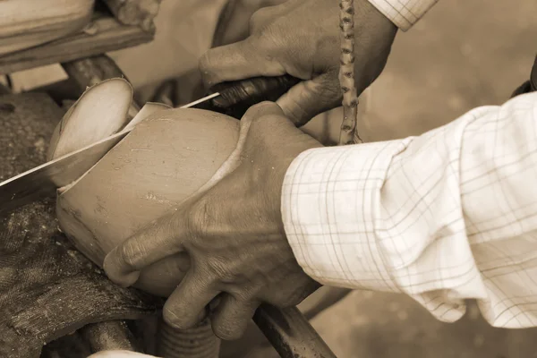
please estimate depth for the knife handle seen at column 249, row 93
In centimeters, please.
84.4 cm
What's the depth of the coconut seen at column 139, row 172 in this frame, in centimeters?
75.9 cm
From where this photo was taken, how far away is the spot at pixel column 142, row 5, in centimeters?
98.6 cm
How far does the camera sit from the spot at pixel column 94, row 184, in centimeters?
76.8 cm
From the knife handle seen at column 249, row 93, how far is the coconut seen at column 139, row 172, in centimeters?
14.1 cm
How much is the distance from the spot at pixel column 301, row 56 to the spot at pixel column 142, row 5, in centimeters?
23.1 cm
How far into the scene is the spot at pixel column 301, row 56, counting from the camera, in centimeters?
83.8 cm
